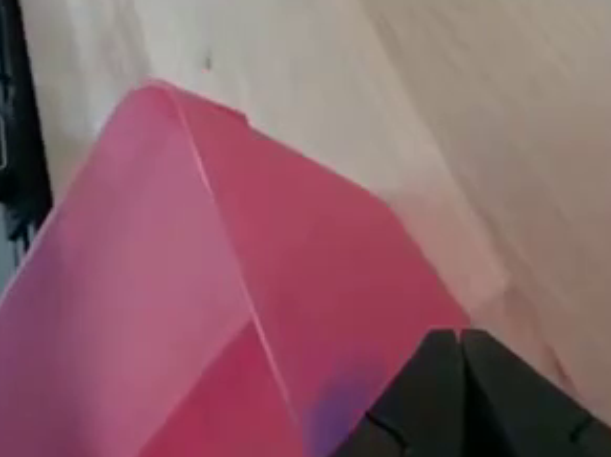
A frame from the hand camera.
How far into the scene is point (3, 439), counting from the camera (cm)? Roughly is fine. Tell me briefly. 23 cm or so.
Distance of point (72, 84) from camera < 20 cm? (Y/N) N
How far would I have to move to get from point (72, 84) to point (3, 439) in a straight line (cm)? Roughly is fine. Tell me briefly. Roughly 15 cm in a straight line.
